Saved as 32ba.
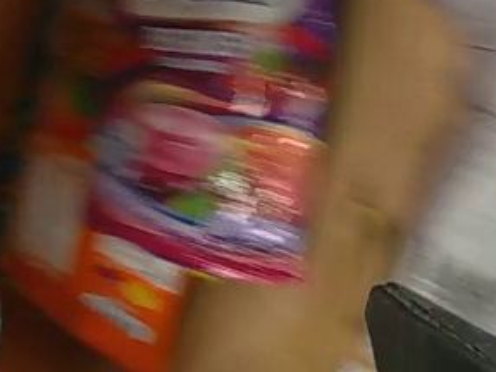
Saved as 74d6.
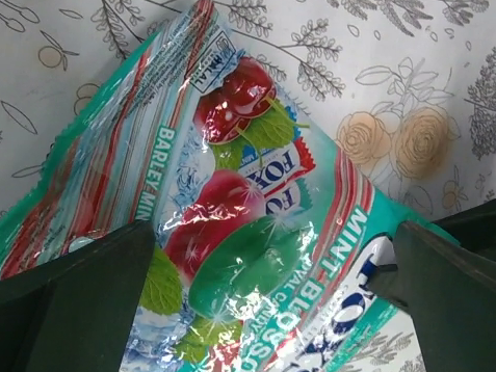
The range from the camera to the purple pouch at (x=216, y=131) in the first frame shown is 12.3 inches.
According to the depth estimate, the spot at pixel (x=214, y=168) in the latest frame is 5.7 inches from the camera.
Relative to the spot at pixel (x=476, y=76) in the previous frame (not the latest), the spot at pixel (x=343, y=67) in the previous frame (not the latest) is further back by 1.9 inches.
